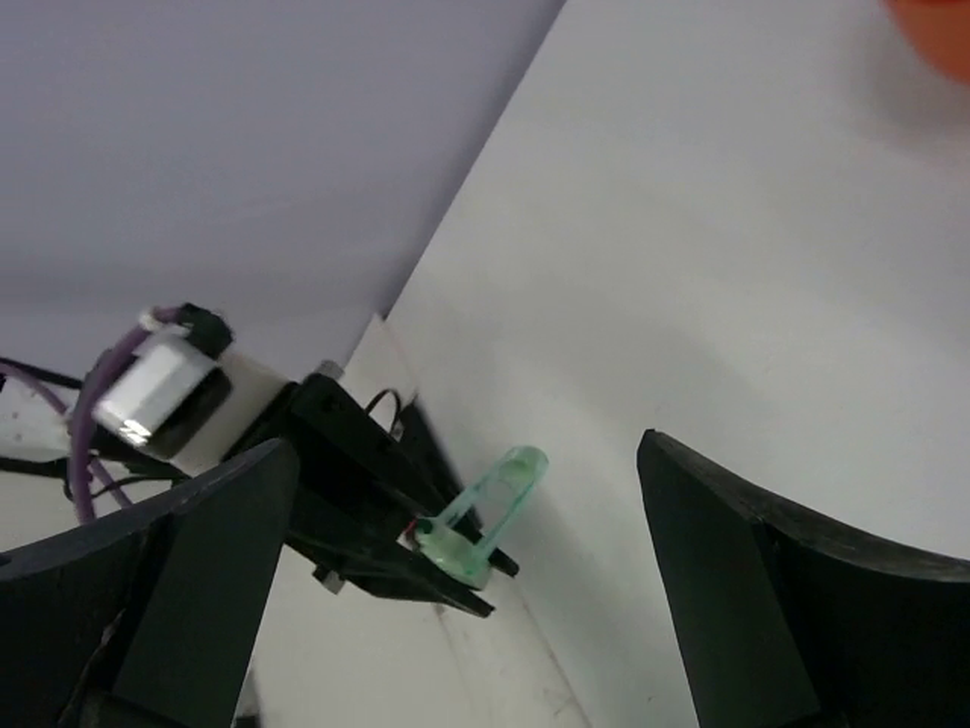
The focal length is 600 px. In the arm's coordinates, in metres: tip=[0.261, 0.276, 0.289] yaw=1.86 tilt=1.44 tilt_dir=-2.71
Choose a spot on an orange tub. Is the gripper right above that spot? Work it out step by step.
Orange tub: at (934, 26)
Where the gripper would land: (879, 566)
Error right in the picture ≈ 0.119 m
Error up in the picture ≈ 0.221 m
Picture right, in the arm's axes = (cos(yaw), sin(yaw)) = (cos(1.86), sin(1.86)) = (-0.285, 0.958)
Picture up, in the arm's axes = (-sin(yaw), cos(yaw)) = (-0.958, -0.285)
Move = error right × picture right + error up × picture up = 0.119 × (-0.285, 0.958) + 0.221 × (-0.958, -0.285) = (-0.246, 0.051) m
Target = tip + move = (0.261, 0.276) + (-0.246, 0.051) = (0.015, 0.327) m
Distance to move = √((-0.246)² + 0.051²) = 0.251 m
Lined up (within 0.02 m)? 0.251 ≥ 0.02, so no
